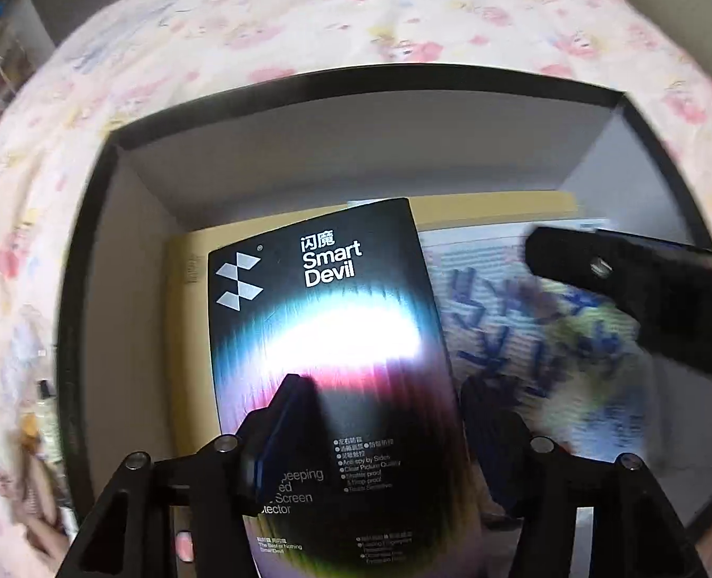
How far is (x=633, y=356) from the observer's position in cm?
13.2

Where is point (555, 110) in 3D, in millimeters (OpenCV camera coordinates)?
(107, -100, 133)

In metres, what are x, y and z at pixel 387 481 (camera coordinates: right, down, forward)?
(0.011, 0.072, 0.106)

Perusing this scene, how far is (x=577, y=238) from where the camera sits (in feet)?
0.264

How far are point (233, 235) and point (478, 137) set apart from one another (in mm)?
145

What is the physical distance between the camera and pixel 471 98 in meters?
0.129

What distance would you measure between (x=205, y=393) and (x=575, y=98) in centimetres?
25.0

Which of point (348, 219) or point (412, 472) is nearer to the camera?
point (412, 472)

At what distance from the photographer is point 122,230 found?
0.127 metres

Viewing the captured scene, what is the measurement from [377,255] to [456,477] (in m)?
0.095

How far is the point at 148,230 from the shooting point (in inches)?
5.99

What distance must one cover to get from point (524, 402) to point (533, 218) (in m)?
0.103

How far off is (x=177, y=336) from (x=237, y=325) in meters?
0.044

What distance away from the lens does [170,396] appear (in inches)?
5.60

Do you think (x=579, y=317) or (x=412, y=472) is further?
(x=579, y=317)

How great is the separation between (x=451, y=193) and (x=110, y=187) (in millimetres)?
190

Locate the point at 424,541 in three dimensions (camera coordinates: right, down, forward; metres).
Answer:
(0.024, 0.097, 0.094)

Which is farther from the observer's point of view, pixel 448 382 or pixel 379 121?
pixel 379 121

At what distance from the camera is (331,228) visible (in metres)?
0.144

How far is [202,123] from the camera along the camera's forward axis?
12.2cm

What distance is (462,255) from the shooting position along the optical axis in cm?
15.0
